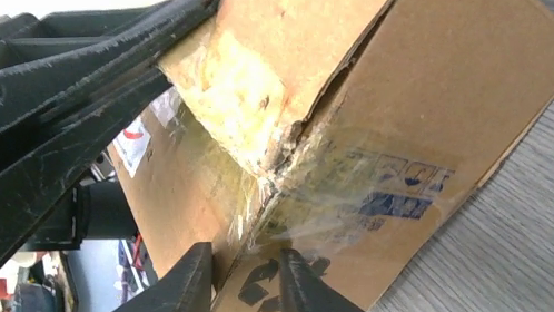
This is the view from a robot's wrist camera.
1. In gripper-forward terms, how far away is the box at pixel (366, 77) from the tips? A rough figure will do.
Around 10 mm.
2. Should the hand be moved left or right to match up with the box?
Right.
